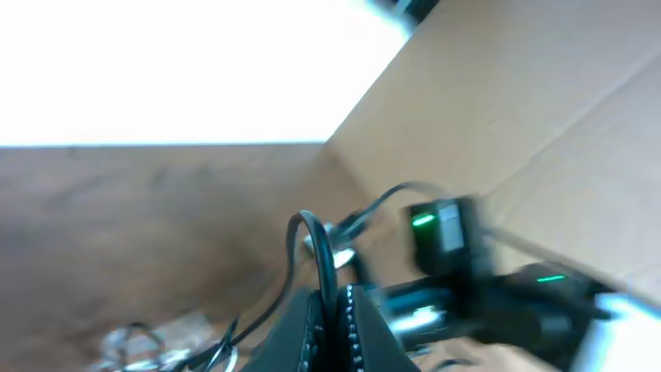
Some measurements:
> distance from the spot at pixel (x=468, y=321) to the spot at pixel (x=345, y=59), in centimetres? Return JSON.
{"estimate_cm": 62.4}
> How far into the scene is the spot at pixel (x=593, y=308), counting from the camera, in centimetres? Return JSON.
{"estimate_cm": 22.6}
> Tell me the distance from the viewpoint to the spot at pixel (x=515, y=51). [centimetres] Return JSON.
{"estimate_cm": 71.5}
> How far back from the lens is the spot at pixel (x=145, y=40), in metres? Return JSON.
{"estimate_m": 0.442}
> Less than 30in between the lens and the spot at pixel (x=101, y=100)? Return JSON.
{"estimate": true}
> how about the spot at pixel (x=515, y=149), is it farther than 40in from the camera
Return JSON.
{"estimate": false}
